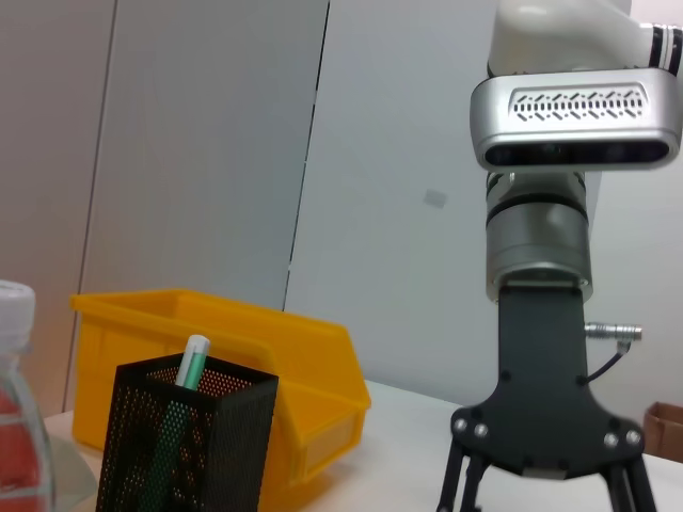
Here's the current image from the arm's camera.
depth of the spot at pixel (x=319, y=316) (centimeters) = 98
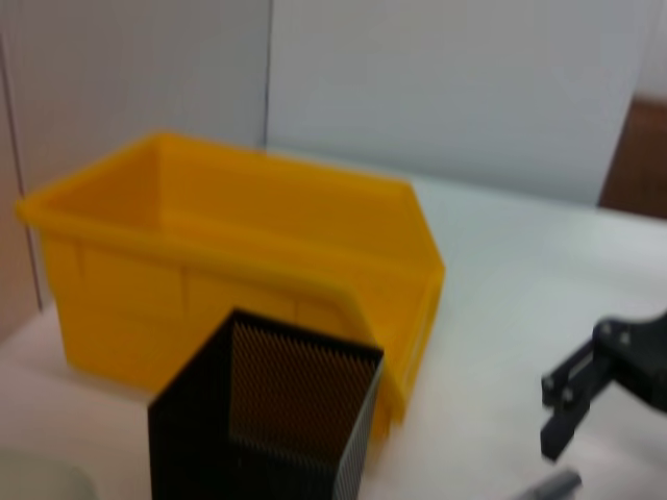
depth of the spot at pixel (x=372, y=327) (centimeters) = 45
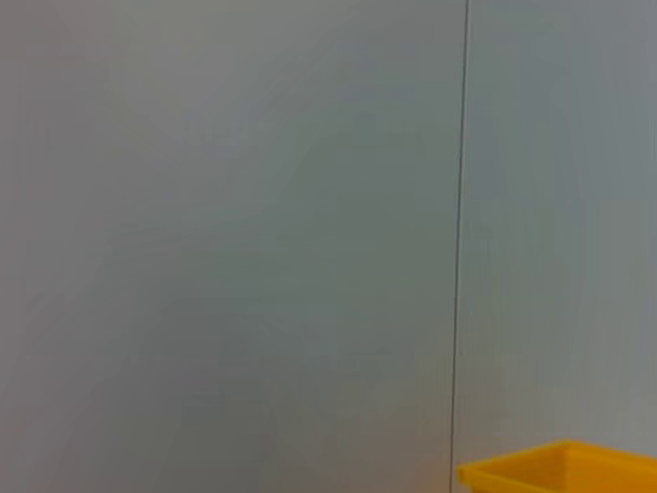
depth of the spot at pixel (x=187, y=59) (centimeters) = 42
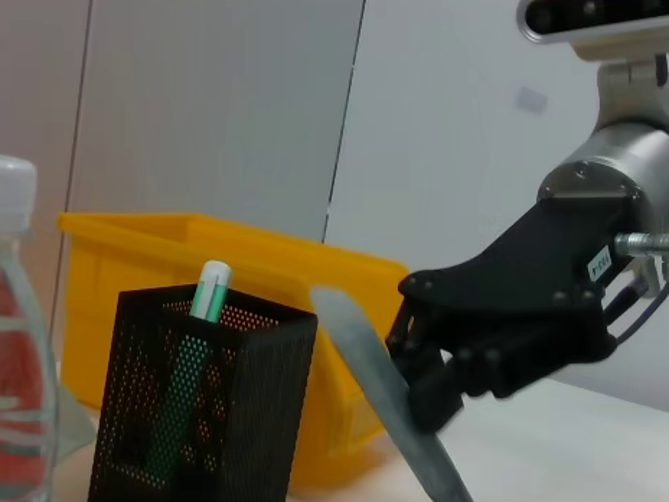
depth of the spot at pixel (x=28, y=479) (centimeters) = 22
